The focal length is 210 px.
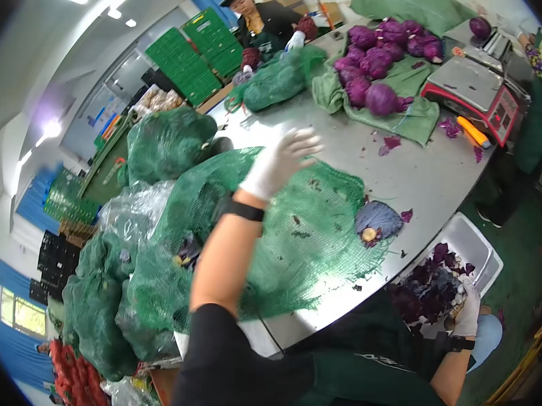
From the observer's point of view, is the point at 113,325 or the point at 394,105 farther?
the point at 113,325

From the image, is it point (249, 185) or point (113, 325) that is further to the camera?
point (113, 325)

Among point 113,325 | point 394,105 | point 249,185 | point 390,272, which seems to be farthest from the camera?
point 113,325

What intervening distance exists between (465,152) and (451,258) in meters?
0.855

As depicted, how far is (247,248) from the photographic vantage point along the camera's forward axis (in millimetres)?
333

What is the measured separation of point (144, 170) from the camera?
2.547ft

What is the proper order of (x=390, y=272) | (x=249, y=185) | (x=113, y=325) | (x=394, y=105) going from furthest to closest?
(x=113, y=325) > (x=394, y=105) > (x=390, y=272) > (x=249, y=185)

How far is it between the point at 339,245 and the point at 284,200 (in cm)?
20.9

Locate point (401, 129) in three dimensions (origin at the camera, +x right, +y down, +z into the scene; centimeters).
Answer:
(38.6, -21.5, 49.8)

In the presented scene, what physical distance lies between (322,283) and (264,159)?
293 millimetres

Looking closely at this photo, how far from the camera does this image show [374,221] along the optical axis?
430 mm

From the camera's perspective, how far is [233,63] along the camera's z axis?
2.002 meters

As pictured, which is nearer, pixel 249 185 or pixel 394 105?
pixel 249 185

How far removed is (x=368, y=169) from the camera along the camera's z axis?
20.14 inches

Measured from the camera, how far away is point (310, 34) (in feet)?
3.074

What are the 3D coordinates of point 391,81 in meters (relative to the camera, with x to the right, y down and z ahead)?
(0.450, -0.454, 0.584)

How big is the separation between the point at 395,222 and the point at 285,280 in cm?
28.6

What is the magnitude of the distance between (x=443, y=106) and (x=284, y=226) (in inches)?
25.47

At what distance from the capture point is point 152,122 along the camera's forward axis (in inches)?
27.80

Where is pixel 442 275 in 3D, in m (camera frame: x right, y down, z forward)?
(0.942, 0.407, 0.801)

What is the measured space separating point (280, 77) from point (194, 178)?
0.559m

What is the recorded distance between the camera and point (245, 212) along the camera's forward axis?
0.330 meters

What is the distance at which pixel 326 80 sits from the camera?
642 millimetres
